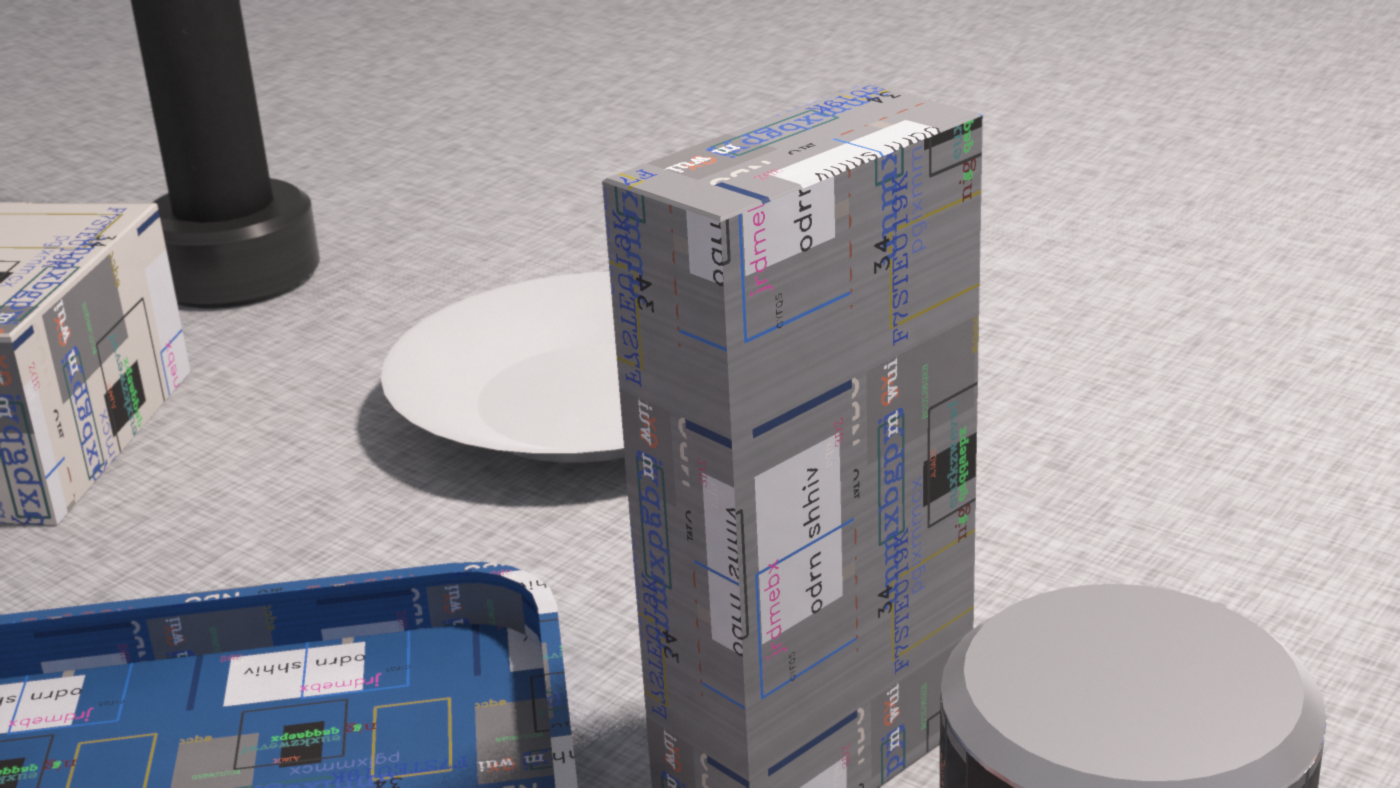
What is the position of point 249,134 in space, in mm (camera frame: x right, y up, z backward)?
(-192, 110, -780)

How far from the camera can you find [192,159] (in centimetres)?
77.2

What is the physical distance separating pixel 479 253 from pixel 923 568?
0.409 meters

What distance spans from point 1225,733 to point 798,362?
0.138 m

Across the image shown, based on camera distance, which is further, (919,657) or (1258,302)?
(1258,302)

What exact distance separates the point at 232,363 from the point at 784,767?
37.1 centimetres

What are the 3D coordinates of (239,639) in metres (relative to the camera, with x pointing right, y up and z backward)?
(-0.138, -0.074, -0.551)

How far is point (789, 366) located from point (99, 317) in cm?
34.5

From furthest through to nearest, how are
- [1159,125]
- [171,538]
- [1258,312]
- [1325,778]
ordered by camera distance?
[1159,125] → [1258,312] → [171,538] → [1325,778]

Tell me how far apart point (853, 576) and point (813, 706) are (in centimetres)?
3.4

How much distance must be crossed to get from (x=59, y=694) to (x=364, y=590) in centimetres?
9.3

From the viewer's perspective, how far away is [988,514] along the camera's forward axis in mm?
606

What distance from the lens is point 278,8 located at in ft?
4.048

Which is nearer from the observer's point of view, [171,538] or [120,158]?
[171,538]

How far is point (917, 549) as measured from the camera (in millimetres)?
464

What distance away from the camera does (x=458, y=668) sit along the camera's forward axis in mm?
539

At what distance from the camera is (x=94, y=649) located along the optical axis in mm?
546

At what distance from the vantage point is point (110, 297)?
0.666 m

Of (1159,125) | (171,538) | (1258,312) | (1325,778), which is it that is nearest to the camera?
(1325,778)

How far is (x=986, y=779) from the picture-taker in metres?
0.309

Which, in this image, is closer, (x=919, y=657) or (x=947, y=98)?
(x=919, y=657)

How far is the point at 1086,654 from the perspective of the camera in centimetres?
32.7

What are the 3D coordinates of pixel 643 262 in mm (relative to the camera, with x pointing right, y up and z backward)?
(-12, 29, -402)
